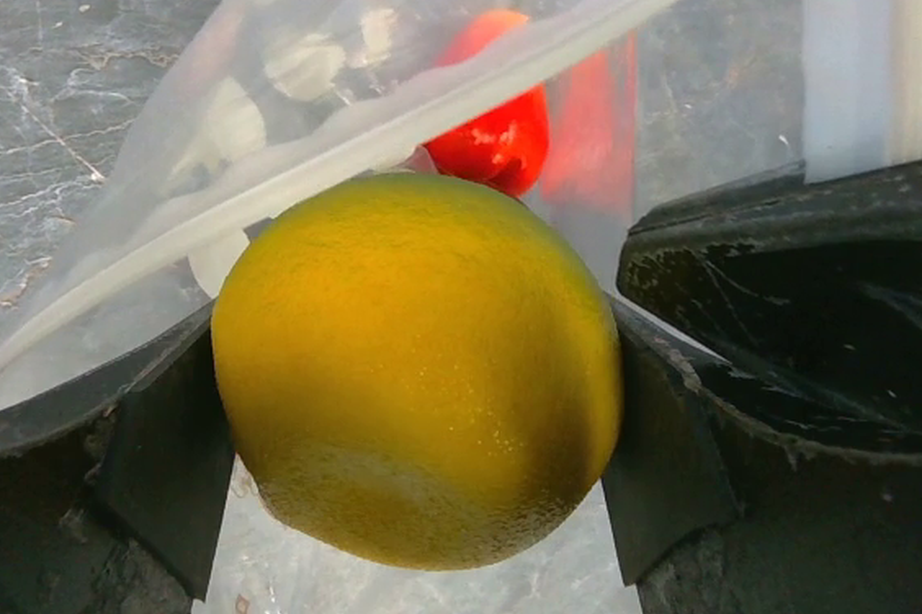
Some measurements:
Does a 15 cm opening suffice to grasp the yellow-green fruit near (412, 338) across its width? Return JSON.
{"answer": true}

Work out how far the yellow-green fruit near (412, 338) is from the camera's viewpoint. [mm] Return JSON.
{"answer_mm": 92}

